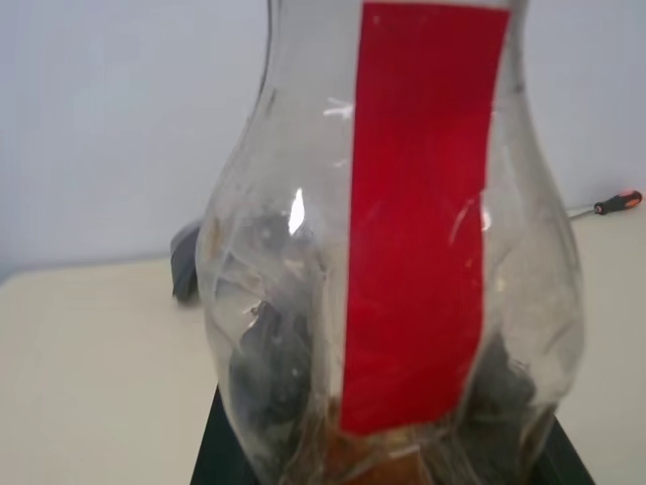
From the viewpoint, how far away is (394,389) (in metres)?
0.095

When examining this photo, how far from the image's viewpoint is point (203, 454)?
6.2 centimetres

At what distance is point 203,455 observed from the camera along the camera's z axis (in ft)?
0.203

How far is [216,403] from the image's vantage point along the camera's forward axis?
6.9 cm

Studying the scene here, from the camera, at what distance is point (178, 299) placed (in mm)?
461
